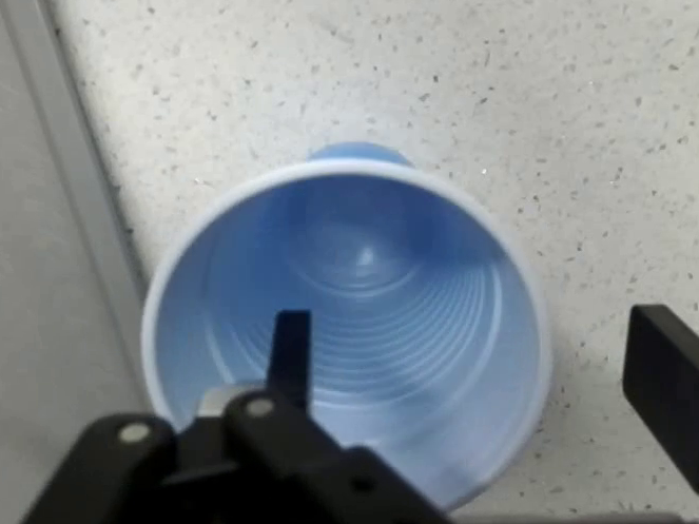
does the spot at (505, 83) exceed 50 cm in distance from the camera No
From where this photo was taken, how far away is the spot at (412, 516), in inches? The depth is 3.5 in.
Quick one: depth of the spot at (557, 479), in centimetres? That's 30.8 cm.
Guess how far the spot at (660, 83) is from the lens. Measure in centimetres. It's 26.5 cm away.
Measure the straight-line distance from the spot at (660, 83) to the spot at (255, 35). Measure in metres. The distance is about 0.137 m.
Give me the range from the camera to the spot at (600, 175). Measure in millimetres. Roughly 274 mm from the viewpoint.
